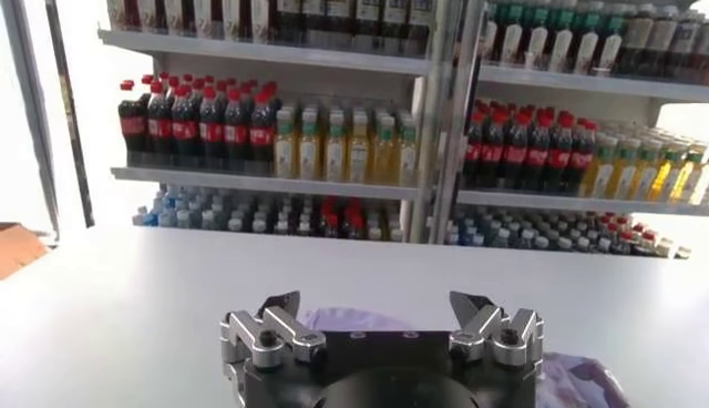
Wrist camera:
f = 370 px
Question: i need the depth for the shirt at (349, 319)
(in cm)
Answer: The shirt at (349, 319) appears at a camera distance of 38.2 cm.

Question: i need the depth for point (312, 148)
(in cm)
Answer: Point (312, 148) appears at a camera distance of 105.2 cm.

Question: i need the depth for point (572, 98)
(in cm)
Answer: Point (572, 98) appears at a camera distance of 138.0 cm.

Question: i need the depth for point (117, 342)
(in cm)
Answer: Point (117, 342) appears at a camera distance of 33.6 cm.

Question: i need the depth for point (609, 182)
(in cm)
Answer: Point (609, 182) appears at a camera distance of 113.9 cm.

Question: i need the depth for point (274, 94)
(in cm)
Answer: Point (274, 94) appears at a camera distance of 113.4 cm.

